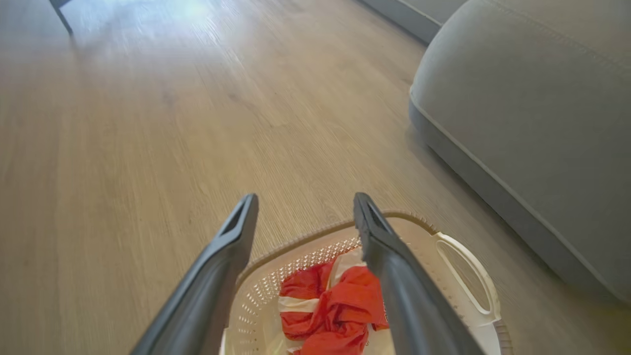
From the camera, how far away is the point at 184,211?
47.9cm

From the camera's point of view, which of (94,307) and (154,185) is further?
(154,185)

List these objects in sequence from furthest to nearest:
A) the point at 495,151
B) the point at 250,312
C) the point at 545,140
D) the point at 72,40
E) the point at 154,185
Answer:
the point at 72,40 → the point at 154,185 → the point at 495,151 → the point at 545,140 → the point at 250,312

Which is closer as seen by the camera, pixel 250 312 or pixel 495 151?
pixel 250 312

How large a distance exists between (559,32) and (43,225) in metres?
0.916

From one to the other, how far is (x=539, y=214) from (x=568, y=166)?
99 mm

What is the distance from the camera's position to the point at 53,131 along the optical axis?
0.563 m

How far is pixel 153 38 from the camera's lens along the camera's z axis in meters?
0.836

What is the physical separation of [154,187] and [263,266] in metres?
0.358

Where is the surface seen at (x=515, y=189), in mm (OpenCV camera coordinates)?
(356, 34, 415)

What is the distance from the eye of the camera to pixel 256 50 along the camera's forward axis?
0.846 m

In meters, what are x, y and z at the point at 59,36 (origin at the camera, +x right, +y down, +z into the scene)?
(-0.900, -0.473, 0.802)

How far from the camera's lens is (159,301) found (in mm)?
384

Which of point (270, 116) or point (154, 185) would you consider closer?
point (154, 185)

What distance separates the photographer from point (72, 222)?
1.458ft

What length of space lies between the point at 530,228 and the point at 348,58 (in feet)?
2.389

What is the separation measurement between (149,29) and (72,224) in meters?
0.773

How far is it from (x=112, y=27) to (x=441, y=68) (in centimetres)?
112.2

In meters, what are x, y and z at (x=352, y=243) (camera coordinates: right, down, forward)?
(0.059, 0.113, 0.369)

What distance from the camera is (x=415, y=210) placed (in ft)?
1.724

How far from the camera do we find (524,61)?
347mm

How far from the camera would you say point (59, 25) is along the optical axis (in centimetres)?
84.1

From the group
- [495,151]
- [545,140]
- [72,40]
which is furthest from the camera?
[72,40]
